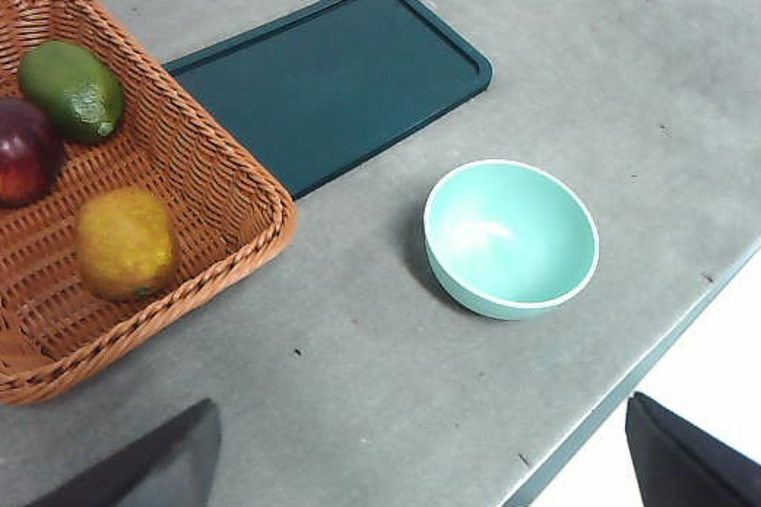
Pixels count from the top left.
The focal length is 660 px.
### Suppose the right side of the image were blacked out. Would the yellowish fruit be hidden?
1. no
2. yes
1

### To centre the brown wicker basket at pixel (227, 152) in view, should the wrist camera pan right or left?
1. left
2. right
1

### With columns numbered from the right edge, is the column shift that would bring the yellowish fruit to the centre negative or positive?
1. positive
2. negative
2

